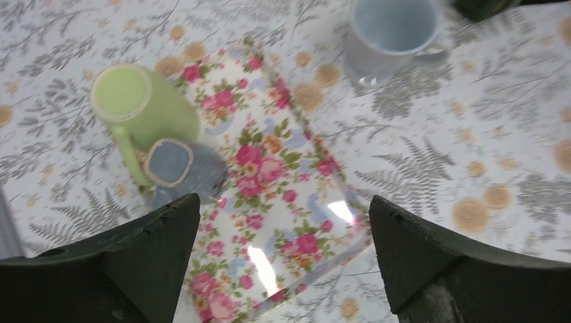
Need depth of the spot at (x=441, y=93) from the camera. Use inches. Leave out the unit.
14.3
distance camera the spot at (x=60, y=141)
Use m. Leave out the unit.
0.360
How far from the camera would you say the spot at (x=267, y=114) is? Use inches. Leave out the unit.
14.1
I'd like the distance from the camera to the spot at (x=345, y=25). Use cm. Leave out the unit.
38.4
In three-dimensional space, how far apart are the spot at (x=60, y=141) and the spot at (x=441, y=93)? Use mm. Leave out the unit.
483
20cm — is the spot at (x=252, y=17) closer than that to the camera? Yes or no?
no
